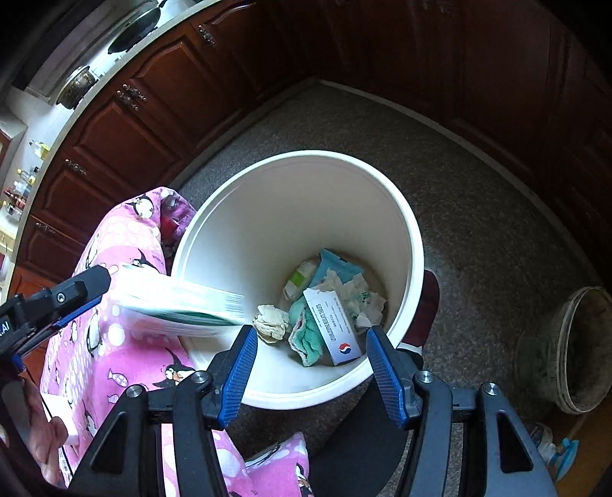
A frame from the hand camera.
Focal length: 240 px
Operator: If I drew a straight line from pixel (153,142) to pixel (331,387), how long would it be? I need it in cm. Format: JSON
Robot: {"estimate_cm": 124.5}
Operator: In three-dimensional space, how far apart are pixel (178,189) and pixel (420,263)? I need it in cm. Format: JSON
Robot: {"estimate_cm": 133.6}
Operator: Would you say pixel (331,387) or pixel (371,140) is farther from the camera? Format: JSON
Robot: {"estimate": "pixel (371,140)"}
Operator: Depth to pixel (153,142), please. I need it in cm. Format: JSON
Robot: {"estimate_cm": 83.4}
